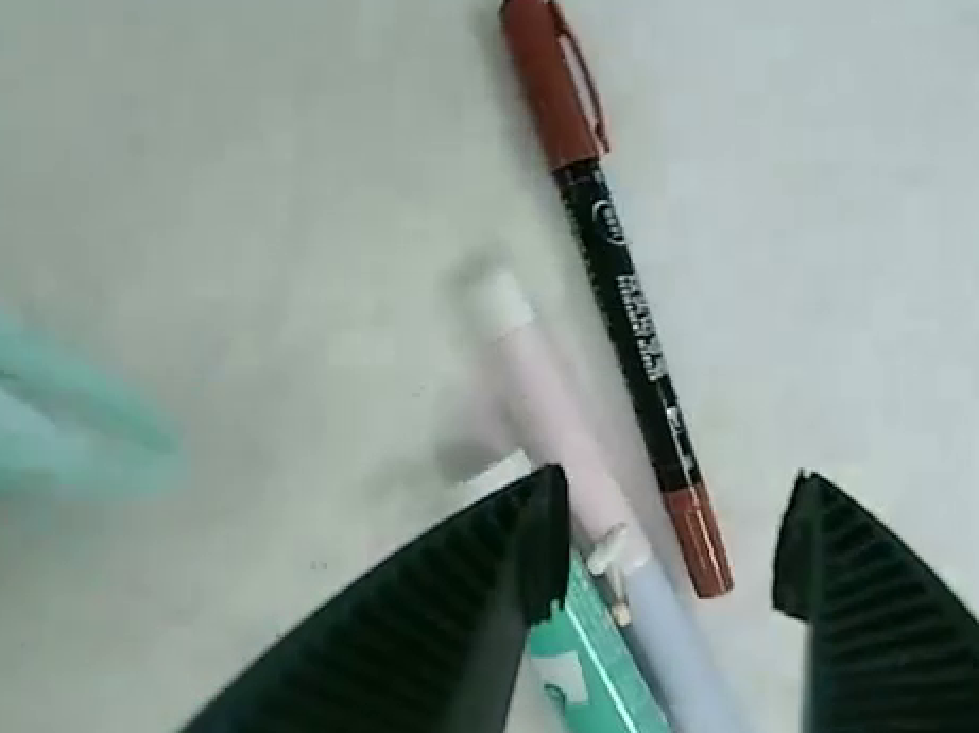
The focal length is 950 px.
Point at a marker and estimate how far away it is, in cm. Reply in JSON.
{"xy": [525, 374], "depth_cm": 21.8}
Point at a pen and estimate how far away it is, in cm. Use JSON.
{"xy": [529, 18], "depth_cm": 21.5}
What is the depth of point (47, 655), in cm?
19.6
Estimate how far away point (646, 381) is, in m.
0.22
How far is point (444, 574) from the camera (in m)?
0.10
